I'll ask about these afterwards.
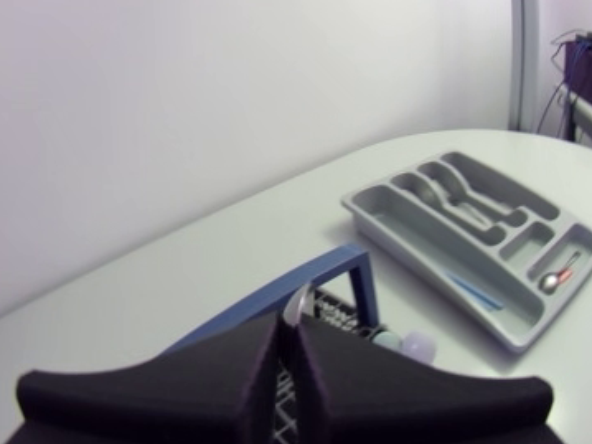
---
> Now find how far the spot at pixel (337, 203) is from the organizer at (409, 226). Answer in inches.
6.1 inches.
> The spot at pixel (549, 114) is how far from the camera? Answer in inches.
49.4 inches.
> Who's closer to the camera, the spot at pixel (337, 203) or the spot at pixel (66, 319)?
The spot at pixel (66, 319).
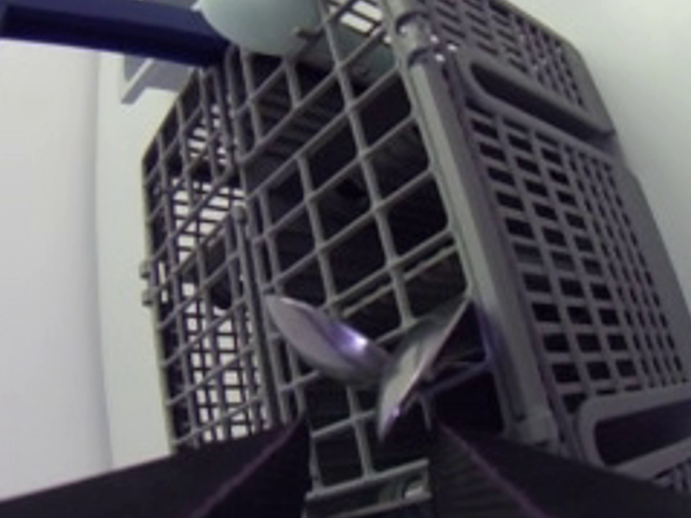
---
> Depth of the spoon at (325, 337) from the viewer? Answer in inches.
4.8 inches.
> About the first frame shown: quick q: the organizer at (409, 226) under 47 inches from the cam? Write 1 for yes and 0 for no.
1
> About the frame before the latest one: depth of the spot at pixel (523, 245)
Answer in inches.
19.3 inches.
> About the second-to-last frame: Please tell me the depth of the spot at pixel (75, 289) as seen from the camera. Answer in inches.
23.1 inches.
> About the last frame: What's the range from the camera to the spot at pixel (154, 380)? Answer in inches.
20.1 inches.
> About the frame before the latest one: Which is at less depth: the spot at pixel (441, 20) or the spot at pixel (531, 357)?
The spot at pixel (531, 357).
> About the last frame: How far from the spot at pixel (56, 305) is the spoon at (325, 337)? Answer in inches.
22.6 inches.
